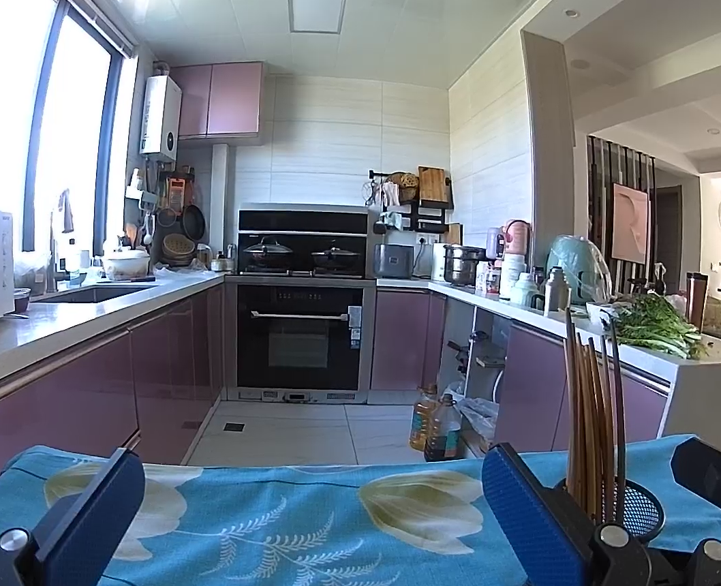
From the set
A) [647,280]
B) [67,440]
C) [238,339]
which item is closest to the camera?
[67,440]

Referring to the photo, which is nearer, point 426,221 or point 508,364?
point 508,364

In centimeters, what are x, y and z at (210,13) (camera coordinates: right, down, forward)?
(-77.1, -158.6, 185.0)

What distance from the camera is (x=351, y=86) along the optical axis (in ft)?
9.634

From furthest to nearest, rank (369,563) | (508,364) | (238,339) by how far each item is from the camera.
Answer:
(238,339) > (508,364) > (369,563)

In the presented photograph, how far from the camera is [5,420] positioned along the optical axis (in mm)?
461

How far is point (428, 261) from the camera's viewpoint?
120.56 inches

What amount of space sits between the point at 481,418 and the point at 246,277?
1.532m

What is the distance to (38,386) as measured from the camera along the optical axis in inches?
22.54

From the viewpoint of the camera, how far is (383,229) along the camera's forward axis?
3.005m

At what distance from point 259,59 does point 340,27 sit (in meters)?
0.714

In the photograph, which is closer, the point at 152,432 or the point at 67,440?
the point at 67,440

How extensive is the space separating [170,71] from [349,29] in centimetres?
130.7

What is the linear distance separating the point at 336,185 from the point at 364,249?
53.7cm

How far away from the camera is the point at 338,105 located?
9.633 ft

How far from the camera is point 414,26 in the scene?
2.070m

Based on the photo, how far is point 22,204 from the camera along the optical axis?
1281 millimetres

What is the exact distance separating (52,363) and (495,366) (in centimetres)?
168.4

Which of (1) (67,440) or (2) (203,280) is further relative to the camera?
(2) (203,280)

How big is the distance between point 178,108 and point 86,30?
0.958m

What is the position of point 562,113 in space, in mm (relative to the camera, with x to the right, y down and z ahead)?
(1073, -949, 1877)

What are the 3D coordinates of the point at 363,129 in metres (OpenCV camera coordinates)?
(0.045, -1.219, 2.977)

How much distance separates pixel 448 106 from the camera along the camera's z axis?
304.7 cm
